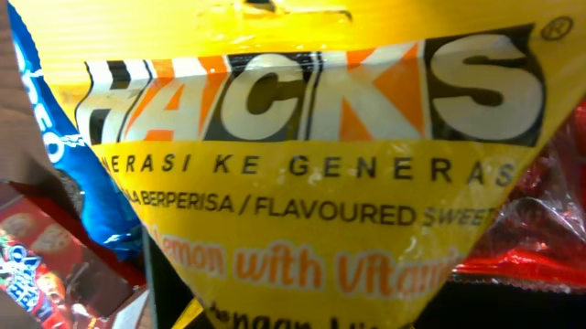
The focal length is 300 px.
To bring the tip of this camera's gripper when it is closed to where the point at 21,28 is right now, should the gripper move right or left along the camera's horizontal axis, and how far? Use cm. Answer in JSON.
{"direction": "left", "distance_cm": 15.2}

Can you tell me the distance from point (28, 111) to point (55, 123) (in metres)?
0.103

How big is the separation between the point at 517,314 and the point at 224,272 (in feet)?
0.505

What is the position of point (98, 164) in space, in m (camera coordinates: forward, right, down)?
(0.173, -0.113, 0.001)

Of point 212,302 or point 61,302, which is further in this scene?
point 61,302

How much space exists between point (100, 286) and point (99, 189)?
2.98 inches

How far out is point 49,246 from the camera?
0.679 feet

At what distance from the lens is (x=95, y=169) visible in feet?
0.566

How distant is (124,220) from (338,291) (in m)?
0.161

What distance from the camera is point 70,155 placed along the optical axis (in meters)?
0.170

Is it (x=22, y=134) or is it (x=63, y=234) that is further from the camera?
(x=22, y=134)

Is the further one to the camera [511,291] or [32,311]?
[32,311]

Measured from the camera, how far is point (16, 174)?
10.07 inches

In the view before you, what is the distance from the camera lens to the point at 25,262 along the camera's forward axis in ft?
0.665

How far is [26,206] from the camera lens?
0.219 m

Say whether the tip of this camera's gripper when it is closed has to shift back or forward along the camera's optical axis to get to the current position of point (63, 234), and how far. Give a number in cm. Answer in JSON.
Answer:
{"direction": "forward", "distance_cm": 11.9}

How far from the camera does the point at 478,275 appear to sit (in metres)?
0.111

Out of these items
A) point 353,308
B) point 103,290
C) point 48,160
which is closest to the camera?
point 353,308

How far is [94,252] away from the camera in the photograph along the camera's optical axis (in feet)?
0.697

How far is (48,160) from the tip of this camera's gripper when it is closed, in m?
0.247

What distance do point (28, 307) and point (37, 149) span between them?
122 millimetres

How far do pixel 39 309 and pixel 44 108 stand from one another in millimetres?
151

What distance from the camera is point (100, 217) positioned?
172mm

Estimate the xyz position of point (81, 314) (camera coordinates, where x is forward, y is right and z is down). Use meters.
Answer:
(0.195, -0.139, 0.101)

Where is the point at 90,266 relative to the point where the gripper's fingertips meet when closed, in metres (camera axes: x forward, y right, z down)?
(0.111, -0.140, 0.037)

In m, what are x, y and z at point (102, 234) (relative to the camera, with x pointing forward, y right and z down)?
(0.174, -0.111, 0.042)

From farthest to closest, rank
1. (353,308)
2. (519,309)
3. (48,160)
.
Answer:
(48,160) → (519,309) → (353,308)
